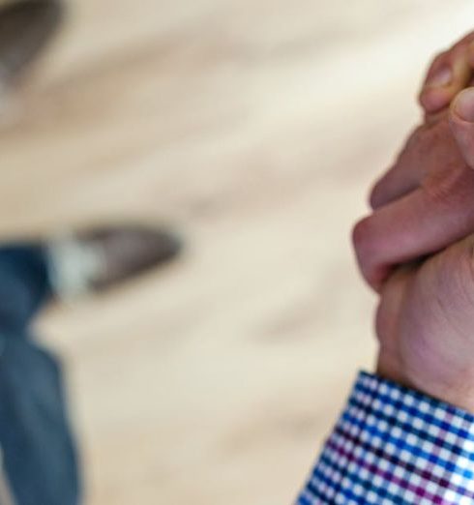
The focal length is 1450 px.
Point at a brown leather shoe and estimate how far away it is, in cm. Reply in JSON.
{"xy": [106, 256], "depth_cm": 229.3}
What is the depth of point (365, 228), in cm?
132.4
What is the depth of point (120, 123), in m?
2.276
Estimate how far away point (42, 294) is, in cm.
223.0
